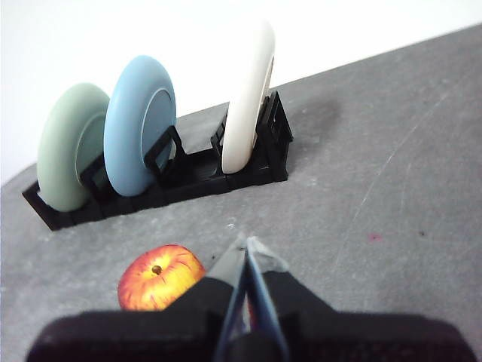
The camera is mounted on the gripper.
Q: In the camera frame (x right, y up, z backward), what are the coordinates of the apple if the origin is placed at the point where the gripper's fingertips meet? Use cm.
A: (-6.1, -4.3, -12.4)
